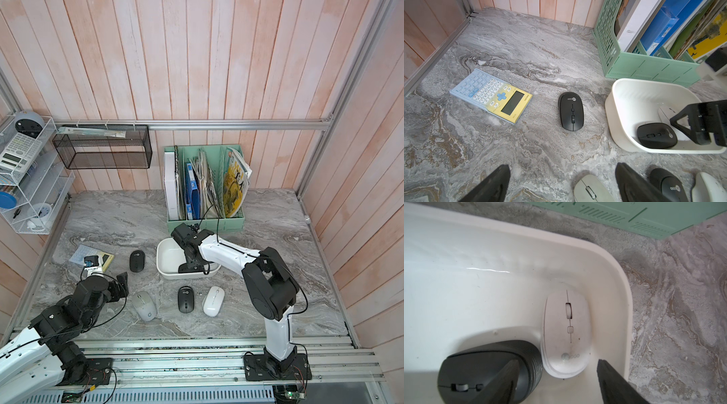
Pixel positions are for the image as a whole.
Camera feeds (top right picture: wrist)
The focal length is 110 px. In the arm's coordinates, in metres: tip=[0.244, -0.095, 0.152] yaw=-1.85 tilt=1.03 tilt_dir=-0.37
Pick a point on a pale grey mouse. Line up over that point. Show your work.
Pale grey mouse: at (593, 190)
Going straight down, the gripper lands at: (550, 173)
Gap right in the image ≈ 0.071 m
Gap up in the image ≈ -0.024 m
Image right, in the arm's axes = (cos(yaw), sin(yaw)) = (cos(-1.85), sin(-1.85)) = (-0.276, -0.961)
Image up, in the arm's axes = (-sin(yaw), cos(yaw)) = (0.961, -0.276)
Move = gap right · image right + gap up · image up = 0.071 · (-0.276, -0.961) + (-0.024) · (0.961, -0.276) = (-0.043, -0.062) m
New position = tip + move = (0.244, -0.095) + (-0.043, -0.062) = (0.201, -0.157) m
Distance to move = √((-0.043)² + (-0.062)²) = 0.075 m
Lined up before moving (within 0.02 m)? 0.075 ≥ 0.02, so no
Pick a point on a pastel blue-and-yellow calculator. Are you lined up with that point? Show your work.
Pastel blue-and-yellow calculator: at (491, 95)
Going straight down, the gripper lands at: (550, 173)
Gap right in the image ≈ -0.144 m
Gap up in the image ≈ 0.142 m
Image right, in the arm's axes = (cos(yaw), sin(yaw)) = (cos(-1.85), sin(-1.85)) = (-0.276, -0.961)
Image up, in the arm's axes = (-sin(yaw), cos(yaw)) = (0.961, -0.276)
Move = gap right · image right + gap up · image up = -0.144 · (-0.276, -0.961) + 0.142 · (0.961, -0.276) = (0.176, 0.099) m
New position = tip + move = (0.244, -0.095) + (0.176, 0.099) = (0.420, 0.004) m
Distance to move = √(0.176² + 0.099²) = 0.202 m
Lined up (within 0.02 m)? 0.202 ≥ 0.02, so no
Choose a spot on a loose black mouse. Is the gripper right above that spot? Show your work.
Loose black mouse: at (570, 111)
Going straight down, the gripper lands at: (550, 173)
Gap right in the image ≈ 0.037 m
Gap up in the image ≈ 0.113 m
Image right, in the arm's axes = (cos(yaw), sin(yaw)) = (cos(-1.85), sin(-1.85)) = (-0.276, -0.961)
Image up, in the arm's axes = (-sin(yaw), cos(yaw)) = (0.961, -0.276)
Move = gap right · image right + gap up · image up = 0.037 · (-0.276, -0.961) + 0.113 · (0.961, -0.276) = (0.098, -0.067) m
New position = tip + move = (0.244, -0.095) + (0.098, -0.067) = (0.342, -0.162) m
Distance to move = √(0.098² + (-0.067)²) = 0.119 m
Lined up (within 0.02 m)? 0.119 ≥ 0.02, so no
